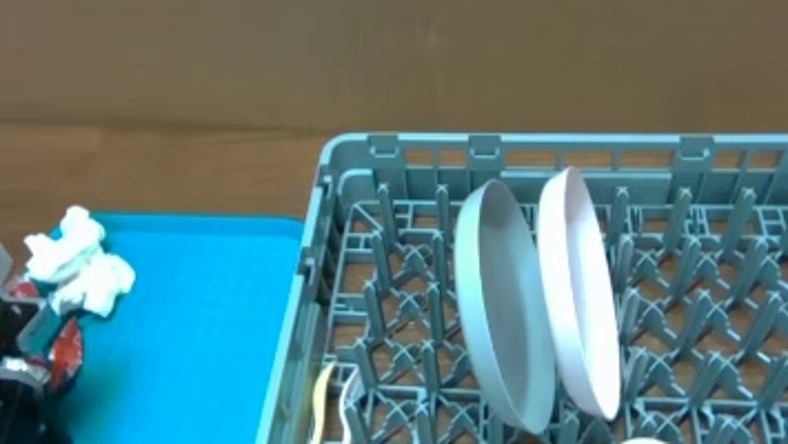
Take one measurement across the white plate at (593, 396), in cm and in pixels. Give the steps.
True span ≈ 16.3 cm
Edge pixels: (556, 176), (601, 416)
Span in the image = √((601 - 556)² + (416 - 176)²) = 244 px
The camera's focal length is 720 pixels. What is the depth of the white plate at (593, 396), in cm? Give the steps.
Distance = focal length × true span / span in the image = 720 × 16.3 / 244 = 48.1 cm
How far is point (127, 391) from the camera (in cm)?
64.5
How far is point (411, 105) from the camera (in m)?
0.790
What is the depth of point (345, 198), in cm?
69.3
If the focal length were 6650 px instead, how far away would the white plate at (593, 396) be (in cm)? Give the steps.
Distance = focal length × true span / span in the image = 6650 × 16.3 / 244 = 444.2 cm
